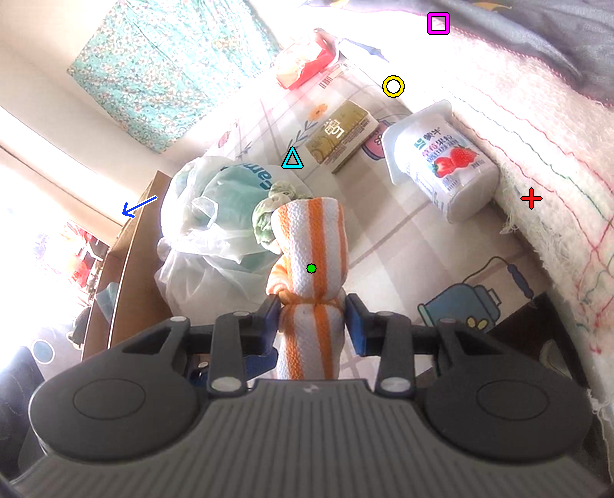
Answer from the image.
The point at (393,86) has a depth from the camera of eleven inches.
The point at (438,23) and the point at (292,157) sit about ten inches from each other.
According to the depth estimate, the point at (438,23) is eight inches from the camera.
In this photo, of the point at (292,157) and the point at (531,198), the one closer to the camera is the point at (531,198).
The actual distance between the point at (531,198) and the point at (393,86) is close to nine inches.
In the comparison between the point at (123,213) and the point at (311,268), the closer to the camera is the point at (311,268).
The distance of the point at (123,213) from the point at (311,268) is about seventy-three inches.
